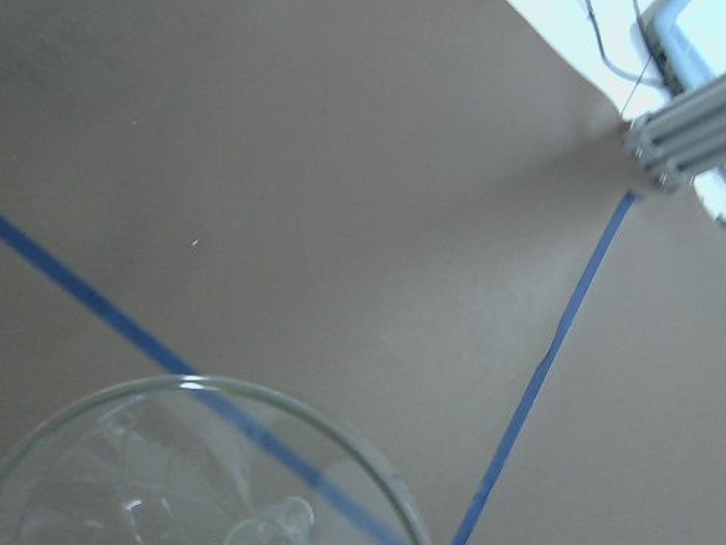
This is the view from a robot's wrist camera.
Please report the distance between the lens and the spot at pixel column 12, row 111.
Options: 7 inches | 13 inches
13 inches
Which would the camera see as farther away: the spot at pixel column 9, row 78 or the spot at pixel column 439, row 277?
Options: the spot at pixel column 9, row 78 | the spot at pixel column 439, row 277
the spot at pixel column 439, row 277
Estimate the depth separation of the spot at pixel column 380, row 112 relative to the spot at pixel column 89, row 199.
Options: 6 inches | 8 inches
6 inches
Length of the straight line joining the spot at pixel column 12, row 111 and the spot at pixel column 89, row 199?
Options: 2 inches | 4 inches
2 inches
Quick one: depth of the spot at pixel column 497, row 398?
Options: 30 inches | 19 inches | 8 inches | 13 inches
19 inches
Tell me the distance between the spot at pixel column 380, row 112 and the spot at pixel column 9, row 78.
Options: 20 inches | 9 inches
9 inches
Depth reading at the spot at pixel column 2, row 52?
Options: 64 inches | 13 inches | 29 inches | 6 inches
13 inches
